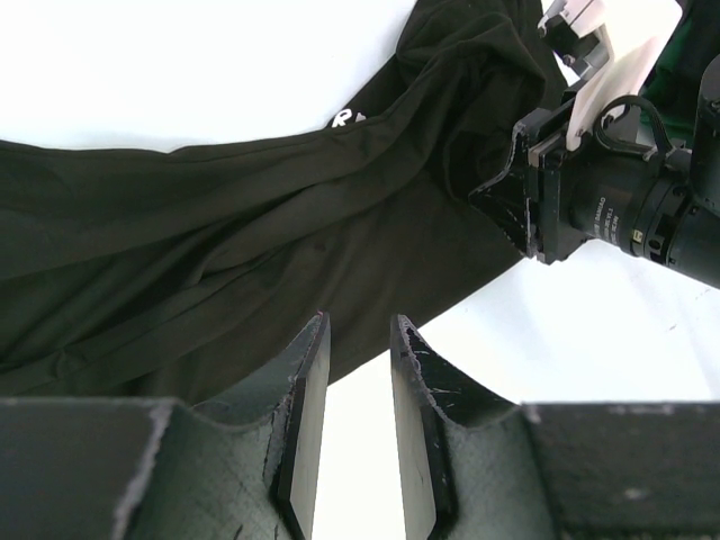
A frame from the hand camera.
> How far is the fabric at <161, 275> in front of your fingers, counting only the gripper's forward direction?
0.104m
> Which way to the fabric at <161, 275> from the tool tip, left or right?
Left
